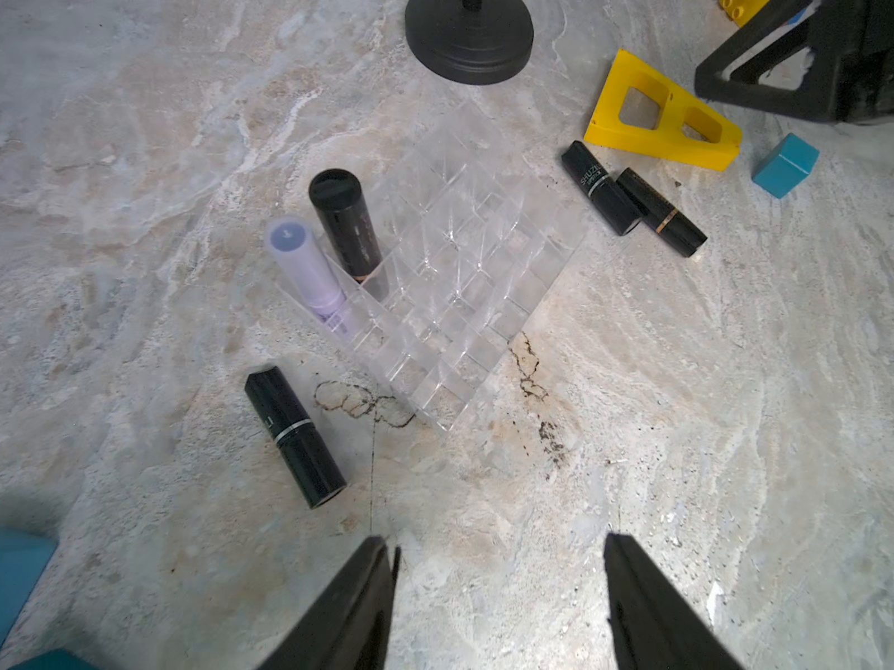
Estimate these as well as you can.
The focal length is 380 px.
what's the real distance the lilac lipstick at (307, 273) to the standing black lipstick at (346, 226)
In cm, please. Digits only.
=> 2.5
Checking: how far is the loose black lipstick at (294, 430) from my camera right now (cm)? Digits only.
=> 20.0
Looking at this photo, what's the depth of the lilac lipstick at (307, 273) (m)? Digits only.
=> 0.153
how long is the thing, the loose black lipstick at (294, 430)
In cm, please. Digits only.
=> 7.6
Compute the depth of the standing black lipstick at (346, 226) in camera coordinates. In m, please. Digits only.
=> 0.160
